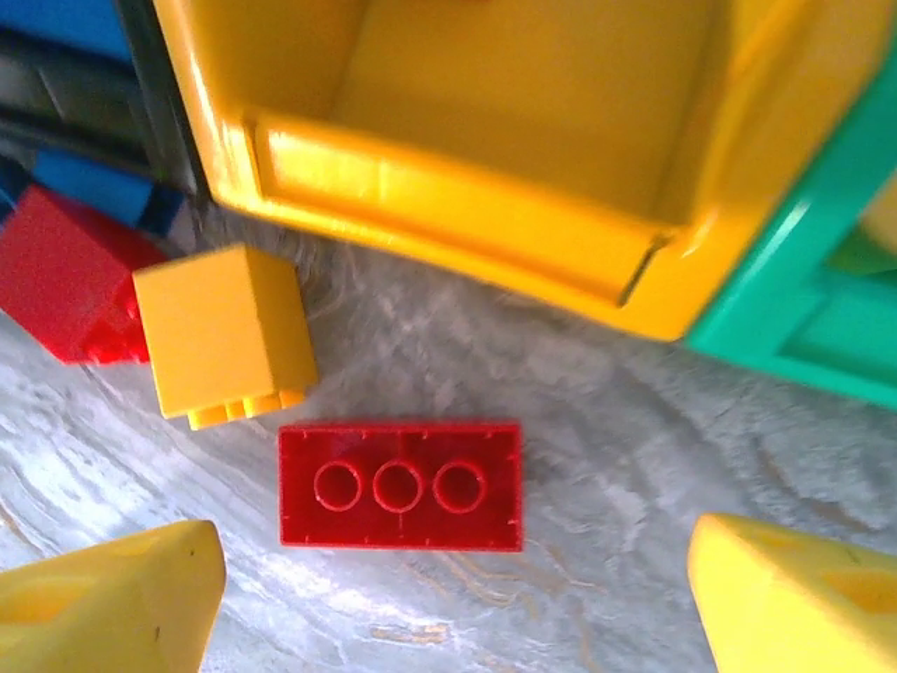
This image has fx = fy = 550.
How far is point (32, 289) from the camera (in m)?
0.145
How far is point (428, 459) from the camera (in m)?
0.146
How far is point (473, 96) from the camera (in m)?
0.159
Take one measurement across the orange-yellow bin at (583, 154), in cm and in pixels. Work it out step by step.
True size ~ 12.4 cm
Opposite edges: (203, 169), (800, 169)
Size in the image = 800 - 203 = 597 px
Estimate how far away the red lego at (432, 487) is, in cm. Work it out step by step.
True size ~ 6.3 cm
Opposite edges: (281, 487), (520, 487)
Size in the image = 520 - 281 = 239 px
Depth = focal length * true size / size in the image = 550 * 6.3 / 239 = 14.5 cm
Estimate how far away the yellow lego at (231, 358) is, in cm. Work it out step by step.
True size ~ 4.5 cm
Opposite edges: (208, 253), (244, 417)
Size in the image = sqrt((244 - 208)**2 + (417 - 253)**2) = 168 px
Depth = focal length * true size / size in the image = 550 * 4.5 / 168 = 14.7 cm
